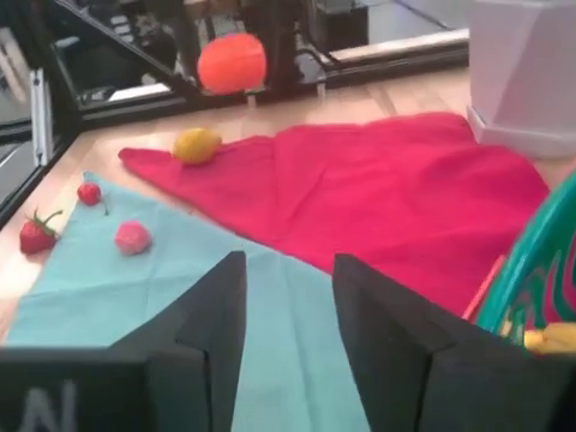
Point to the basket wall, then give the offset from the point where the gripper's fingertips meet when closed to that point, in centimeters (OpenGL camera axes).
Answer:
[561, 259], offset (15.1, -0.7, -12.1)

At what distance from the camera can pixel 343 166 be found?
41.9 centimetres

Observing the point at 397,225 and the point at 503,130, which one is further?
the point at 503,130

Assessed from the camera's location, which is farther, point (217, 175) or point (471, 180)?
point (217, 175)

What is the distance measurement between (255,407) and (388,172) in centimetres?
26.1

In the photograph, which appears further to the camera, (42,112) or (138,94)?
(138,94)

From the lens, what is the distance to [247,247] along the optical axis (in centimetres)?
33.7

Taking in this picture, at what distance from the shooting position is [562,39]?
32.5 cm

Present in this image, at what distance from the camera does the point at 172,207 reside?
0.398 metres

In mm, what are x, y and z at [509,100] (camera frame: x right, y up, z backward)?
(203, 107, -376)

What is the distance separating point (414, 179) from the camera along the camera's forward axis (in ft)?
1.247

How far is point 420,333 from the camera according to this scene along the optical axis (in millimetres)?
67

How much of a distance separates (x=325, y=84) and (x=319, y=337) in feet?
1.461

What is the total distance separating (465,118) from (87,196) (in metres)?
0.448

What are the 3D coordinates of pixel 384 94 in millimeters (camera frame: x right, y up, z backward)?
(137, 175, -569)

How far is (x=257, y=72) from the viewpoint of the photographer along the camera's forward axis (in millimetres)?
287

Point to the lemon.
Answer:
[196, 145]

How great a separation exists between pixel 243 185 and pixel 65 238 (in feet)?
0.632

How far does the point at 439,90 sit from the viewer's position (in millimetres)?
553
